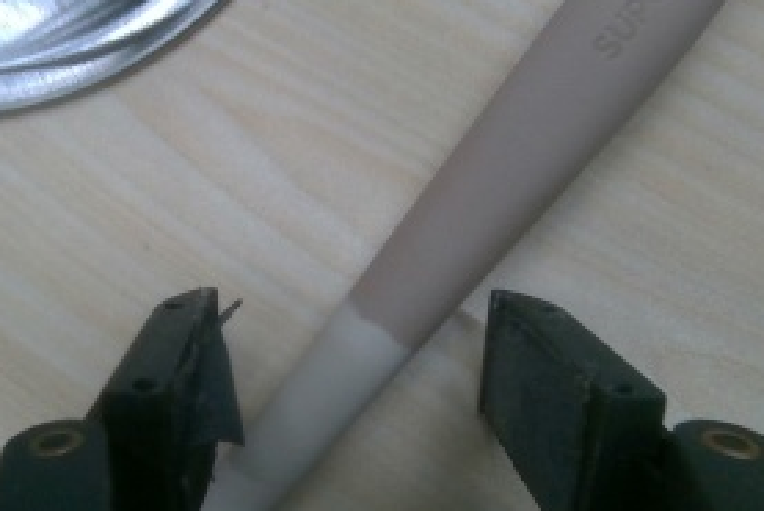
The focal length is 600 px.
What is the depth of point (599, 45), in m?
0.108
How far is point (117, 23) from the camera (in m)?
0.128
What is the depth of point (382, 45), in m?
0.129
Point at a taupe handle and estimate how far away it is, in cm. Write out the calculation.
Position in the image: (632, 17)
Edge pixels: (498, 92), (585, 164)
Apparent span = √((585 - 498)² + (164 - 92)²) = 113 px
True span ≈ 2.1 cm
Distance = focal length · true span / apparent span = 600 · 2.1 / 113 = 11.2 cm
